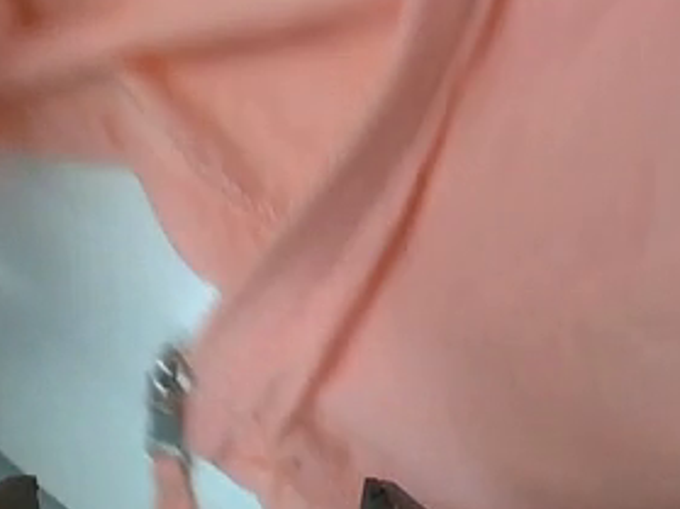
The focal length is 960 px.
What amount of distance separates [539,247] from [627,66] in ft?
0.109

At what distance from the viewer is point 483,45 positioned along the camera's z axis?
0.186m

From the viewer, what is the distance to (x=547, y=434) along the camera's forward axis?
177 millimetres

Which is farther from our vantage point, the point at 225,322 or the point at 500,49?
the point at 225,322

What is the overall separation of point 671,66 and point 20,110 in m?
0.147

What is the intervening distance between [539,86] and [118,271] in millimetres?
112

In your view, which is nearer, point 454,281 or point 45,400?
point 454,281

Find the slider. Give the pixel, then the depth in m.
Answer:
[166, 405], 0.235 m

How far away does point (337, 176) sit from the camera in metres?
0.190

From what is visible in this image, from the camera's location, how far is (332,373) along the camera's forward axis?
0.206 metres

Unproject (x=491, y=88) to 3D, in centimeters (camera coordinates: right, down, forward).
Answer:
(2.7, -3.0, 18.6)

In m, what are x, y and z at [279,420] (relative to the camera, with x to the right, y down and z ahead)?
(-0.014, 0.038, 0.214)

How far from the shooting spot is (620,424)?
6.62 inches

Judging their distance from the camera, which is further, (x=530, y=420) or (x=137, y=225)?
(x=137, y=225)

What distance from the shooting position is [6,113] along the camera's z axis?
0.767ft

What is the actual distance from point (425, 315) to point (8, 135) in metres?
0.116

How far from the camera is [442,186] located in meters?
0.191

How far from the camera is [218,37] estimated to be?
0.202 metres
